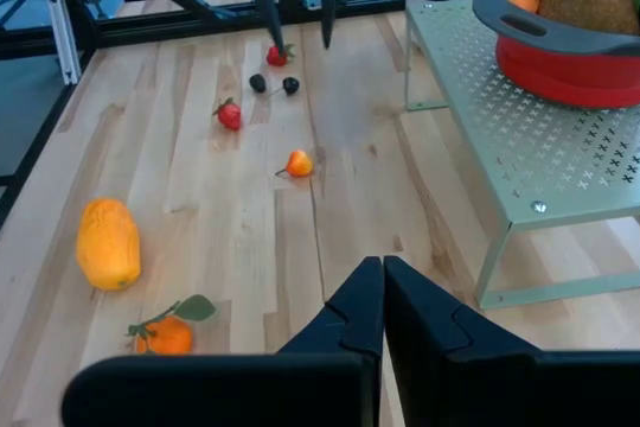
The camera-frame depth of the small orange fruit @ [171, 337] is 32 centimetres.
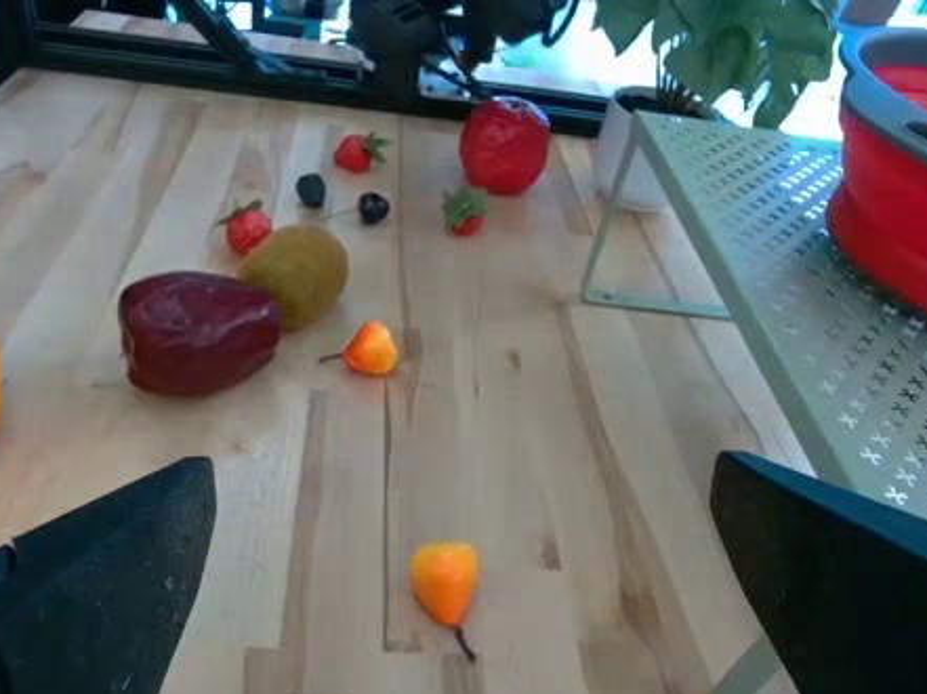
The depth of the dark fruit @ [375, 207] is 53 centimetres.
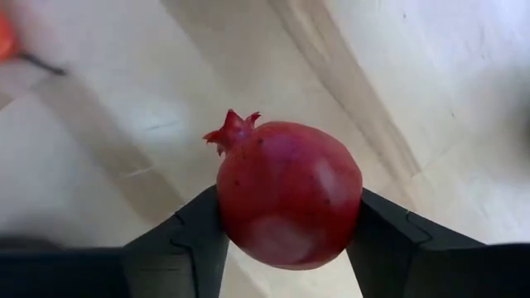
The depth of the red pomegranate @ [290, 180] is 8 centimetres.
